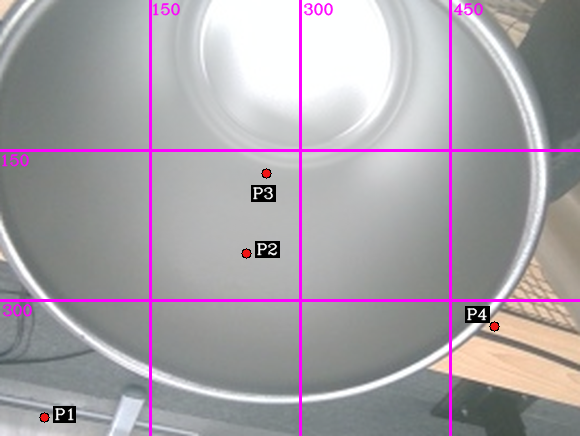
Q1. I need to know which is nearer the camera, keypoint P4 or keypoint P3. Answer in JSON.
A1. {"estimate": "keypoint P3"}

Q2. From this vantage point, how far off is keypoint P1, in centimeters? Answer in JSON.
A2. {"estimate_cm": 157.9}

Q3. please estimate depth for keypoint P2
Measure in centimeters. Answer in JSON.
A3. {"estimate_cm": 10.1}

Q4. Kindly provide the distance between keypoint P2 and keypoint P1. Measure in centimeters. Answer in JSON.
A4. {"estimate_cm": 179.8}

